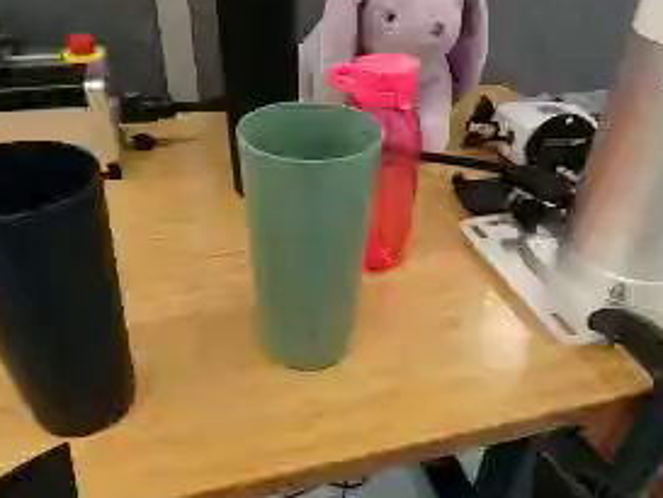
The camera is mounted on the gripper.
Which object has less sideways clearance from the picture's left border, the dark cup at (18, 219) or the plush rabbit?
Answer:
the dark cup
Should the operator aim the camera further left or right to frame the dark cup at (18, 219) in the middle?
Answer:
left
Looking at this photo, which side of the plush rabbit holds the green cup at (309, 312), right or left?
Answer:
left
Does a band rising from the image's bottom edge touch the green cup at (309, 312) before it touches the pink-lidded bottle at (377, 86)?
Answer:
yes
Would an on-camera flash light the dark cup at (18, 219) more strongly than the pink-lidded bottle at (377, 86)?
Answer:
yes
